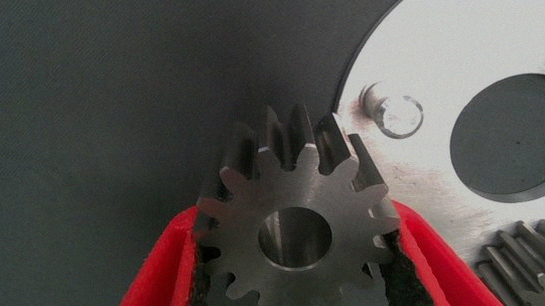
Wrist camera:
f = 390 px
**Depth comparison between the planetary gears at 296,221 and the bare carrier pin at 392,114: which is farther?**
The bare carrier pin.

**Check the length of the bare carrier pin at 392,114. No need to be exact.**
1in.

